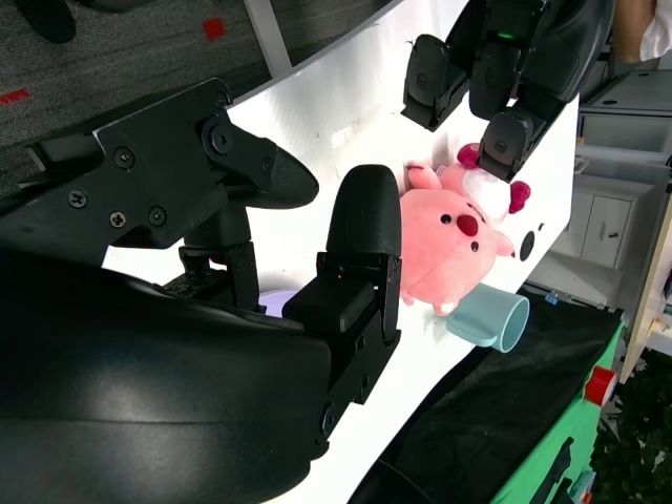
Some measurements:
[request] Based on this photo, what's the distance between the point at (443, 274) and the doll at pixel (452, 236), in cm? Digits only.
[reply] 3.8
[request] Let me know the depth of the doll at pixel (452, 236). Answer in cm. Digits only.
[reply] 40.1
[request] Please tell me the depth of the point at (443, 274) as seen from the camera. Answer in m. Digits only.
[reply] 0.408
